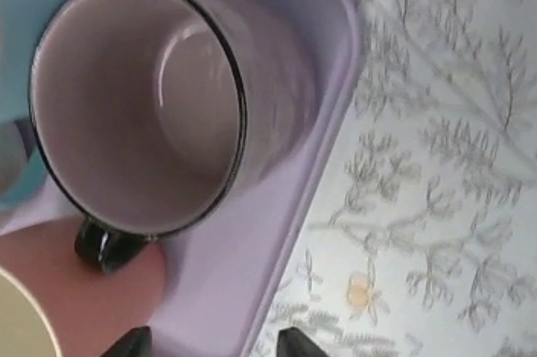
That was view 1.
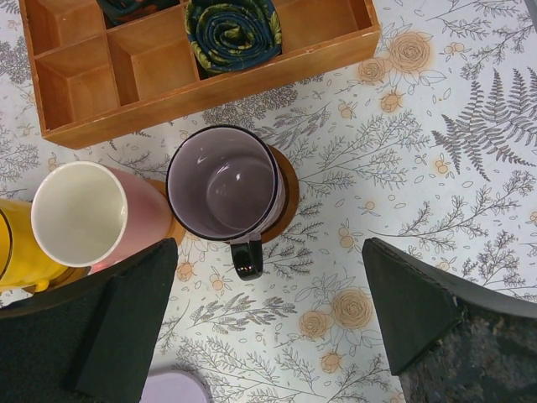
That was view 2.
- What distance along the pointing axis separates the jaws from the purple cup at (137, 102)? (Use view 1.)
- 14.6 cm.
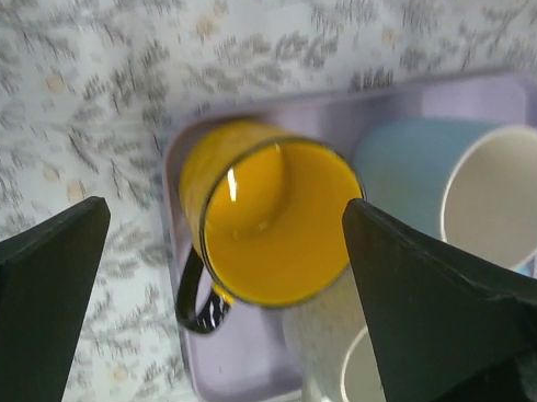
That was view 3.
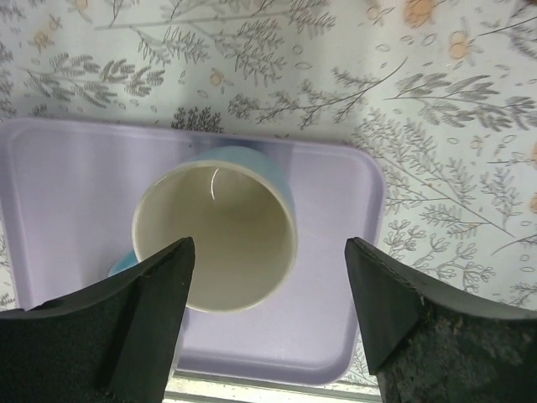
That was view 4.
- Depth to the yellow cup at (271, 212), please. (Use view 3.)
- 28.7 cm from the camera.
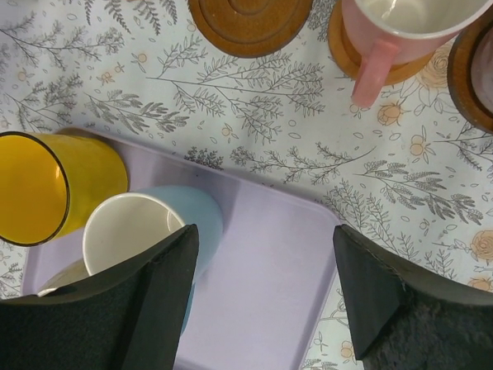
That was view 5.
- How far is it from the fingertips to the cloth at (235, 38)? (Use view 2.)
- 25.5 cm from the fingertips.
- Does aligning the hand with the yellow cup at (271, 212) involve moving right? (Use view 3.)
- yes
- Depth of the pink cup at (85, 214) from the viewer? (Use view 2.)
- 30.1 cm.
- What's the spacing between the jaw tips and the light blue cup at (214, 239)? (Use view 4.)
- Approximately 8.3 cm.
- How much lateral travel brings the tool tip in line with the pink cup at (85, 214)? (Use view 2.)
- Roughly 17.2 cm to the left for the pink cup at (85, 214).
